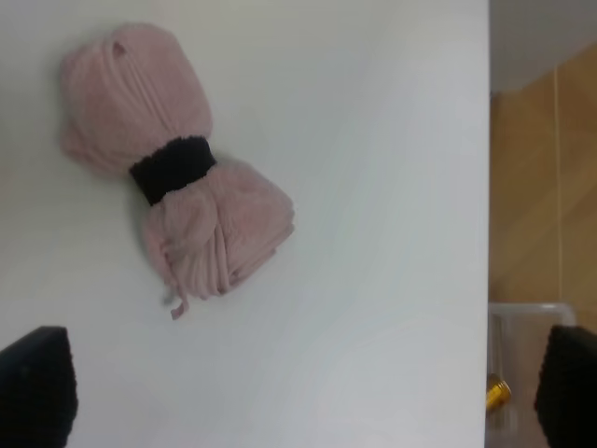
| the point at (x=485, y=246) distance from viewpoint | 46.1 cm |
| the point at (x=508, y=179) distance from viewpoint | 131.3 cm |
| the towel near (x=177, y=168) distance from viewpoint | 36.4 cm |
| the point at (x=33, y=76) distance from viewpoint | 42.1 cm |
